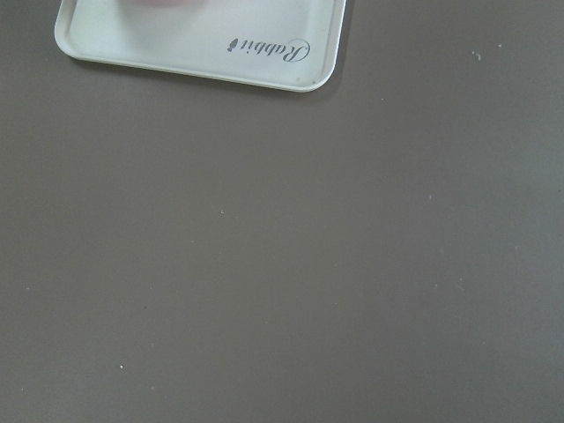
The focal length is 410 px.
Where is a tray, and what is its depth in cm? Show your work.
Position in the image: (202, 40)
Opposite edges: (57, 46), (338, 46)
Span in the image = 338 - 57 = 281 px
Real span ≈ 30.1 cm
Depth = focal length · real span / span in the image = 410 · 30.1 / 281 = 43.9 cm
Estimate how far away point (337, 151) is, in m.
0.420
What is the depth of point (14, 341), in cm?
40.9
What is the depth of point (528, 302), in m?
0.392
